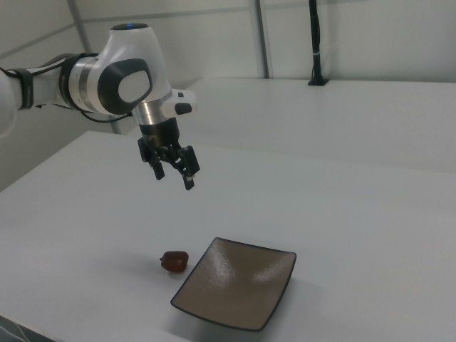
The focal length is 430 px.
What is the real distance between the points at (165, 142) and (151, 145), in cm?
3.1
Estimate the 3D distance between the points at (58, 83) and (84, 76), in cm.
6.4
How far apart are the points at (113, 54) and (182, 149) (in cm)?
23.3
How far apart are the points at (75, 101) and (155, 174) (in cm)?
27.4
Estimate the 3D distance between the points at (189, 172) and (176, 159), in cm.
4.6
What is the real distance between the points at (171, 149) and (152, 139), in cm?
4.5
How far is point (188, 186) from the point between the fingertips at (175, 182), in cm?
5.0
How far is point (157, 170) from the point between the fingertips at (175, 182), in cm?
5.0
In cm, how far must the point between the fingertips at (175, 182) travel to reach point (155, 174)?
5.1
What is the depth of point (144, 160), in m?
0.964
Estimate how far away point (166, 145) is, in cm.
88.3
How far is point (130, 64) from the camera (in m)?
0.729
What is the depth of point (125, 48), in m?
0.736
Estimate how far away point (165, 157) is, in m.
0.894
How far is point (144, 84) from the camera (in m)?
0.751
